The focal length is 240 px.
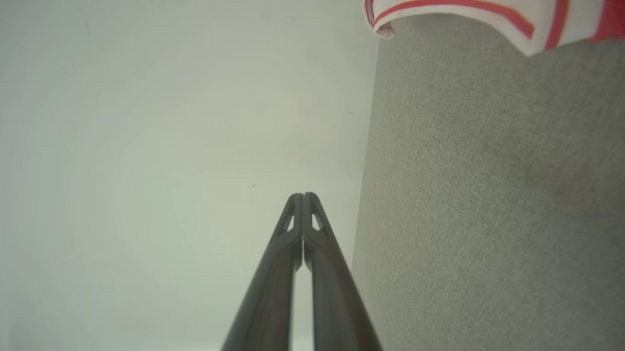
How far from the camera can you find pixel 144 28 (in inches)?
13.05

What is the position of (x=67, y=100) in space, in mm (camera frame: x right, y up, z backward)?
(-385, 145, -360)

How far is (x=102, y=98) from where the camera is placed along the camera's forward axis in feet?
1.162

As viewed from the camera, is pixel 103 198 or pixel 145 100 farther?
pixel 103 198

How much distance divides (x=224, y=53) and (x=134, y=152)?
21.5cm

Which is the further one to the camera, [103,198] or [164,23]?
[103,198]

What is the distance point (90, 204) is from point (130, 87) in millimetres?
218

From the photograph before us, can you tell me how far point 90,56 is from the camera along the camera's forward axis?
0.337 meters

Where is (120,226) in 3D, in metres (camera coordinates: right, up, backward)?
(-0.350, -0.063, -0.428)

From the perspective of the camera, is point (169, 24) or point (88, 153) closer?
point (169, 24)

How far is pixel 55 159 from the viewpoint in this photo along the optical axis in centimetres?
39.1

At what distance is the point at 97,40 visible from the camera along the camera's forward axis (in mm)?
331

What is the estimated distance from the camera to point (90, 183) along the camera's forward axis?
0.395 meters

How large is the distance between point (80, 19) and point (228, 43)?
213 millimetres

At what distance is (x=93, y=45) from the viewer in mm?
333

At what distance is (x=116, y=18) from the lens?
326 mm

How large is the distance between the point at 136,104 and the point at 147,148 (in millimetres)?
69

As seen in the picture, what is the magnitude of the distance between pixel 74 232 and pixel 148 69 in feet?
1.108

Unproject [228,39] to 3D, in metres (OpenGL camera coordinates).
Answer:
(-0.126, 0.229, -0.354)

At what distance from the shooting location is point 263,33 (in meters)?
0.363

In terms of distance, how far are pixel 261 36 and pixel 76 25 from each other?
0.872 ft
